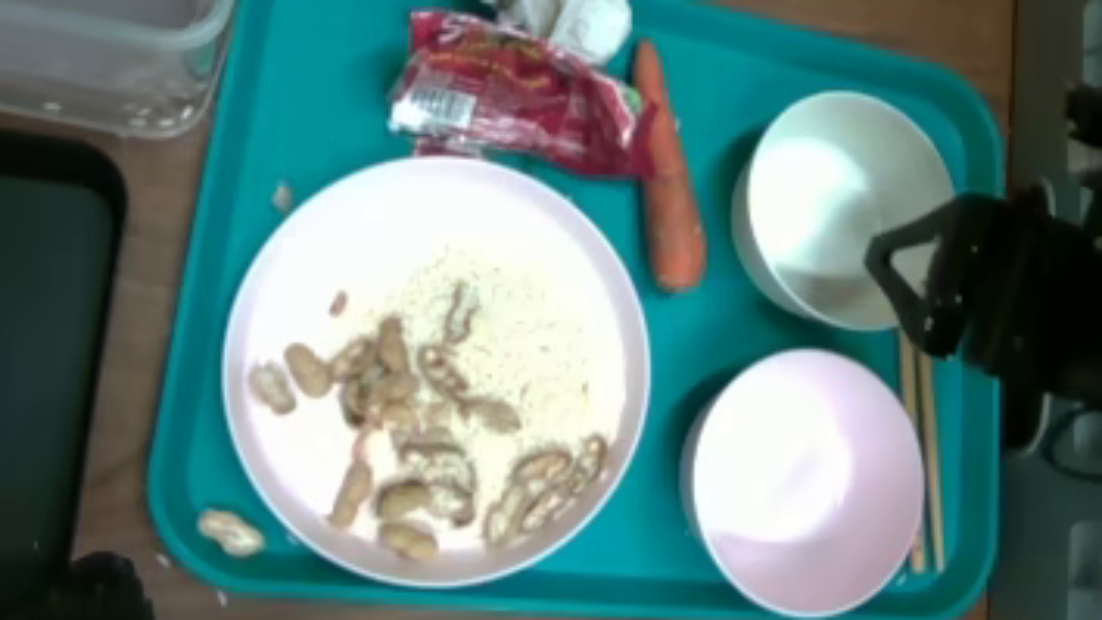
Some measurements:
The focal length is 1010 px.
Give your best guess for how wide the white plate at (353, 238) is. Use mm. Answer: 186 mm
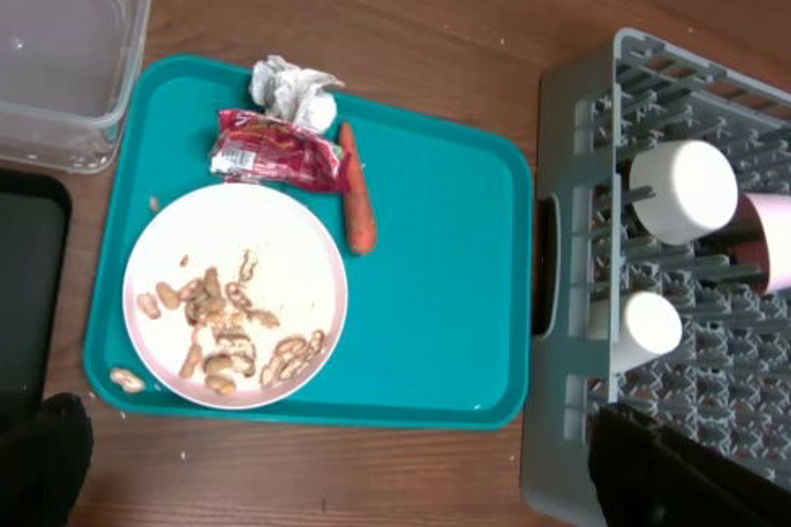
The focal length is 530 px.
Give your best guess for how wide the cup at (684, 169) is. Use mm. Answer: 115 mm
